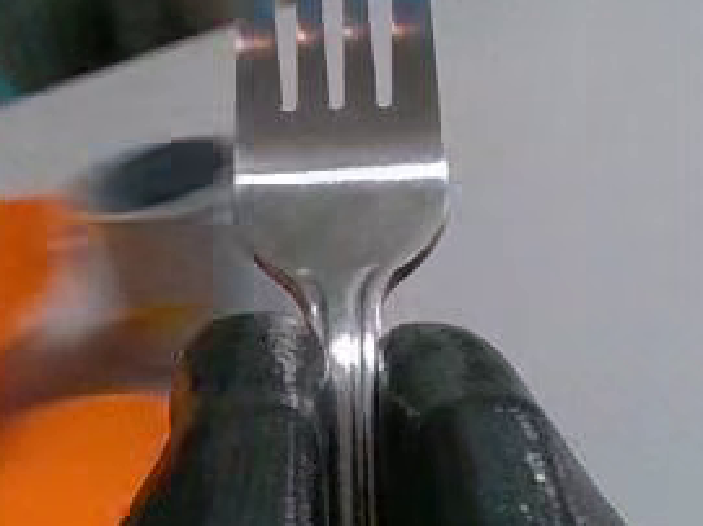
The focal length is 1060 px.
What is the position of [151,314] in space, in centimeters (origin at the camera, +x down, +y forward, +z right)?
(2.0, 41.3, -7.8)

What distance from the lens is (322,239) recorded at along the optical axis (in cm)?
11.8

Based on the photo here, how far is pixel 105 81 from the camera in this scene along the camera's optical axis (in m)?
0.842

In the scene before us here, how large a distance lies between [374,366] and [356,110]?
45mm

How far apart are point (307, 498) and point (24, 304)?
381mm

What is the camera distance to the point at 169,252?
0.396 meters

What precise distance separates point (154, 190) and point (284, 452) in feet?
1.228

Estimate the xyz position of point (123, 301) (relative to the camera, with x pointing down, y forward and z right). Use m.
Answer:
(0.015, 0.416, -0.090)

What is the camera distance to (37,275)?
0.430 m

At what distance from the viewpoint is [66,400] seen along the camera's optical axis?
397 millimetres

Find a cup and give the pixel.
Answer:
[154, 203]

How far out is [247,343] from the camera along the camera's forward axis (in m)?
0.090

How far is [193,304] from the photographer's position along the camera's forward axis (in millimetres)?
408

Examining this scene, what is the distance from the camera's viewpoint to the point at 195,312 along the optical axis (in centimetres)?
40.9

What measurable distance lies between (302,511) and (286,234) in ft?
0.185
